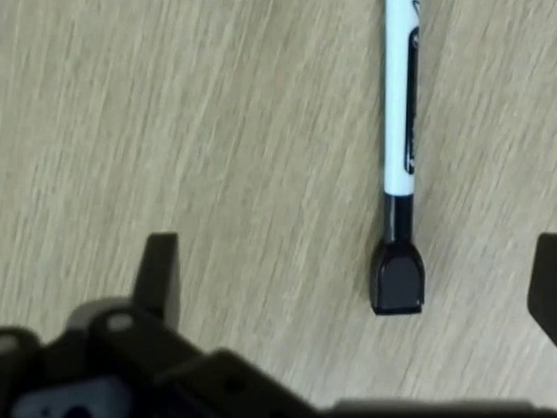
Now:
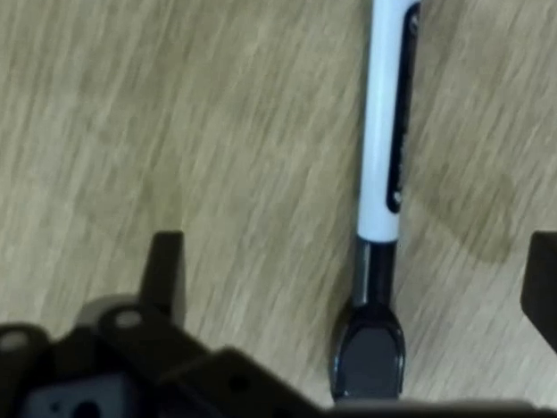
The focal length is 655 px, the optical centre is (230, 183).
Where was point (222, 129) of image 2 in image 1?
[283, 123]
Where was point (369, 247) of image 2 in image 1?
[394, 200]
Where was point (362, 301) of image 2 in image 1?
[391, 239]
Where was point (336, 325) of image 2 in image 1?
[373, 259]
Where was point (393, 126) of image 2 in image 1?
[405, 113]
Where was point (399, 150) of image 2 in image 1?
[411, 129]
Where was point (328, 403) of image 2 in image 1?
[370, 318]
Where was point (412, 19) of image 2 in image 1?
[414, 38]
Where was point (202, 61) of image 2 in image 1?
[266, 76]
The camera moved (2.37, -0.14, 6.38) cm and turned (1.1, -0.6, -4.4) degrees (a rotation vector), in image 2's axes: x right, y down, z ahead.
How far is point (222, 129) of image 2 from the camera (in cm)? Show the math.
Same point in image 1: (283, 123)
Lens distortion: small
With the camera's turn undone = (283, 123) rotated by (-1.1, 0.6, 4.4) degrees = (294, 140)
Disparity in x = 294 - 222 = 72 px
Pixels from centre = 294 - 230 = 64 px
Depth = (focal length · move right - pixels from centre · move ahead) / disparity = (655 · 2.37 - 64 · 6.38) / 72 = (1552.35 - 408.32) / 72 = 1144.03 / 72 = 15.9 cm
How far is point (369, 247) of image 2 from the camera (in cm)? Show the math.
Same point in image 1: (394, 200)
Lens distortion: small
With the camera's turn undone = (394, 200) rotated by (-1.1, 0.6, 4.4) degrees = (399, 225)
Disparity in x = 399 - 369 = 30 px
Pixels from centre = 399 - 230 = 169 px
Depth = (focal length · move right - pixels from centre · move ahead) / disparity = (655 · 2.37 - 169 · 6.38) / 30 = (1552.35 - 1078.22) / 30 = 474.13 / 30 = 15.8 cm
